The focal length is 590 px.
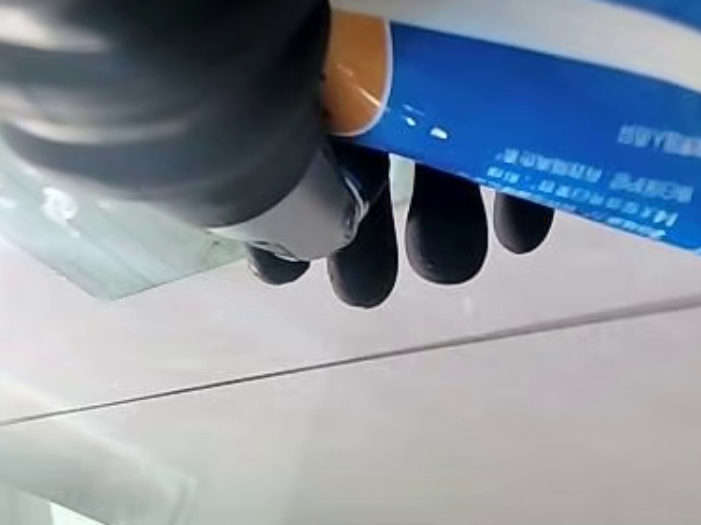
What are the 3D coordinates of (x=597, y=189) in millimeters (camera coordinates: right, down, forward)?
(34, -10, 79)

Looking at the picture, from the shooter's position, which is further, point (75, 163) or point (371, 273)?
point (371, 273)

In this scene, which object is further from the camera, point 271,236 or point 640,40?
point 271,236

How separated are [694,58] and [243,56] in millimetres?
56

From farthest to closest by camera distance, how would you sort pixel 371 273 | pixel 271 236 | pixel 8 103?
pixel 371 273, pixel 271 236, pixel 8 103

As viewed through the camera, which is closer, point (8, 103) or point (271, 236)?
point (8, 103)

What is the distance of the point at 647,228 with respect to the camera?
82 mm

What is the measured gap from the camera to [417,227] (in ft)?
0.365

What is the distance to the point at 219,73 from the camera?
0.226ft

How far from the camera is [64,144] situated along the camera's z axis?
0.242ft

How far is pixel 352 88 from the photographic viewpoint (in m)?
0.087

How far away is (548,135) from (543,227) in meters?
0.059

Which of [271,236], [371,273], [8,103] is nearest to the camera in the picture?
[8,103]

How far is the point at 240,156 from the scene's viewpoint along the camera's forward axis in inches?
3.16

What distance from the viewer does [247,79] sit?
0.072 meters

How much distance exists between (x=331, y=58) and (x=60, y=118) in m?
0.037

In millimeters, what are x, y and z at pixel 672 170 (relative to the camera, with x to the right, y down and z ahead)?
(44, -12, 75)

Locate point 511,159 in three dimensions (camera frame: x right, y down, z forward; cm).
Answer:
(2.3, -1.5, 8.0)

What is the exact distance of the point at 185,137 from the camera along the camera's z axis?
0.075 metres

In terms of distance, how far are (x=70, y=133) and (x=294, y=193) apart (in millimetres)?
30

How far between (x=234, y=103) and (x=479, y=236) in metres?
0.058

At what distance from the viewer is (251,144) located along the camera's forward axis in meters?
0.080
